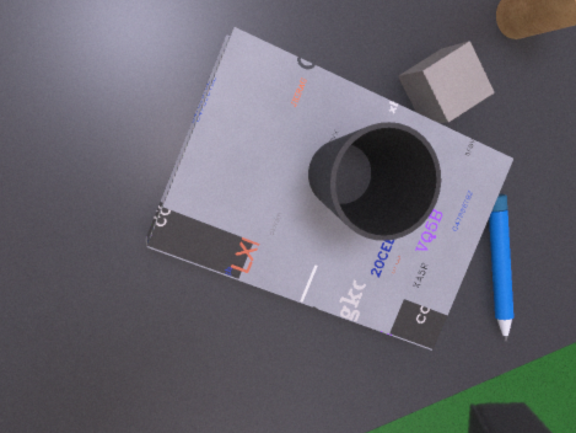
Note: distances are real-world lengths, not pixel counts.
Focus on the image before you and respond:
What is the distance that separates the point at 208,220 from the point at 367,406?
0.666 feet

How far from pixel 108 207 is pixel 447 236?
23.9 cm

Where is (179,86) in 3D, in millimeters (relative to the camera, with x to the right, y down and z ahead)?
(-73, -88, 417)

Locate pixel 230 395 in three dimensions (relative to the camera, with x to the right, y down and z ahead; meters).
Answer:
(-0.043, 0.132, 0.455)

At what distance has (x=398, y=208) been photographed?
0.378 meters

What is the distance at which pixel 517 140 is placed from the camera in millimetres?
487

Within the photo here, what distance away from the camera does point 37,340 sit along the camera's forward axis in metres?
0.415

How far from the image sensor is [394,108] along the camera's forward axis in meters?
0.424

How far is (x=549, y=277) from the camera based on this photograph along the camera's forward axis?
51.1 centimetres

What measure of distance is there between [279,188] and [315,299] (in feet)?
0.266

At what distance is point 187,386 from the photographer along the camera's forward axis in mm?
446

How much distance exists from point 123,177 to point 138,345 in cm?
11.9

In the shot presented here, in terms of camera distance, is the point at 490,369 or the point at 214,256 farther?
the point at 490,369

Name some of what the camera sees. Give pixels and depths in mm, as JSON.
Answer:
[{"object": "marker", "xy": [501, 265], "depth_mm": 483}, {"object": "block", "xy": [447, 83], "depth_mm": 423}, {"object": "cylinder", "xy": [560, 1], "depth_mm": 400}, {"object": "book", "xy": [276, 214], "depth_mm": 412}, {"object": "cup", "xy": [377, 180], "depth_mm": 413}]

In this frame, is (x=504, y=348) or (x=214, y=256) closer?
(x=214, y=256)

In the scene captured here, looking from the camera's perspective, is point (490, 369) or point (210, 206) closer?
point (210, 206)

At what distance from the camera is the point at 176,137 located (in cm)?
42.1

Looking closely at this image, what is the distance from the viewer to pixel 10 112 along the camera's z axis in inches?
15.43
